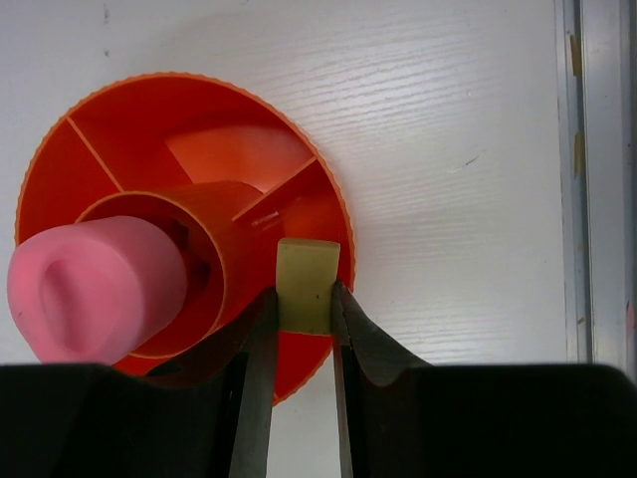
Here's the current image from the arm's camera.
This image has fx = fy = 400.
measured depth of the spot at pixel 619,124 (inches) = 9.1
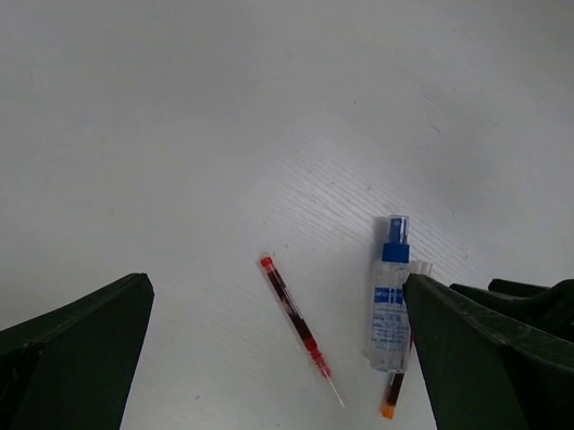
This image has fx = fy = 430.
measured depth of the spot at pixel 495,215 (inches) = 15.9
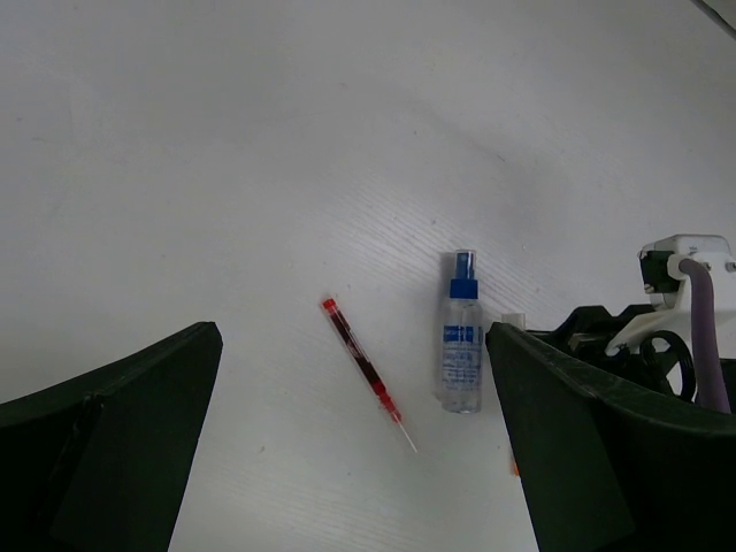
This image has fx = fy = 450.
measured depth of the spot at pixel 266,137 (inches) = 13.5
